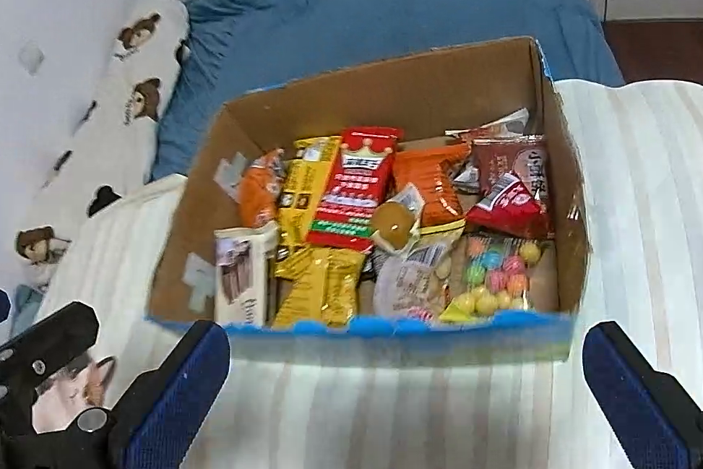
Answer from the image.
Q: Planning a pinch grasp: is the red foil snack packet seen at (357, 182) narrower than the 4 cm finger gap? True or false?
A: False
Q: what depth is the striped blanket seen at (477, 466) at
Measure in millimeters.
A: 285
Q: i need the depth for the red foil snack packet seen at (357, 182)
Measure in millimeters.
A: 411
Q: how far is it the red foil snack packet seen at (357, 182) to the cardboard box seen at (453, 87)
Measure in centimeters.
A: 12.6
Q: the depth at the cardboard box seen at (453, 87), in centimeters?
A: 40.7
